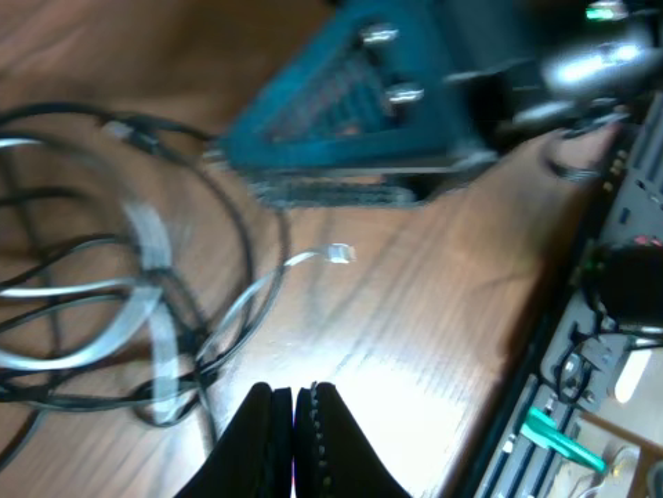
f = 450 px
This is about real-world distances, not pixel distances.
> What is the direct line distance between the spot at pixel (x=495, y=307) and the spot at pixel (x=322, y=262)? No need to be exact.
That's roughly 6 inches.
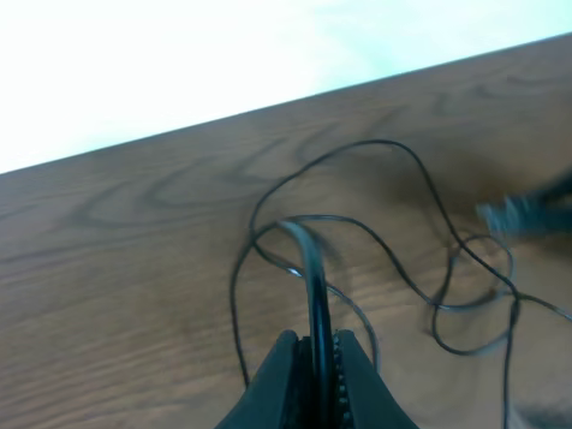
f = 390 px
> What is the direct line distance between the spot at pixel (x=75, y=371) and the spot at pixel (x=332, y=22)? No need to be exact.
That's roughly 20 inches.
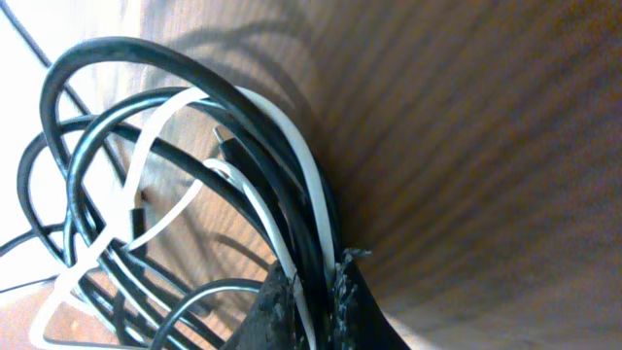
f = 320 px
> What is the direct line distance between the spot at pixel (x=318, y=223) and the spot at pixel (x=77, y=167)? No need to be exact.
That's roughly 4 inches.
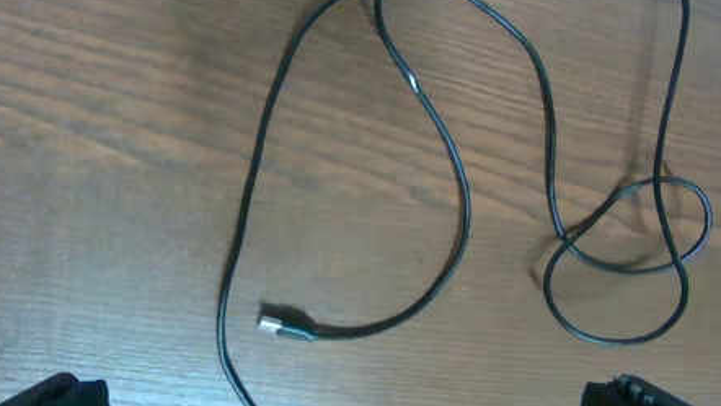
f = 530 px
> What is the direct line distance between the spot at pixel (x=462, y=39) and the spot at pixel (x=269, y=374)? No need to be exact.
That's roughly 10 inches.
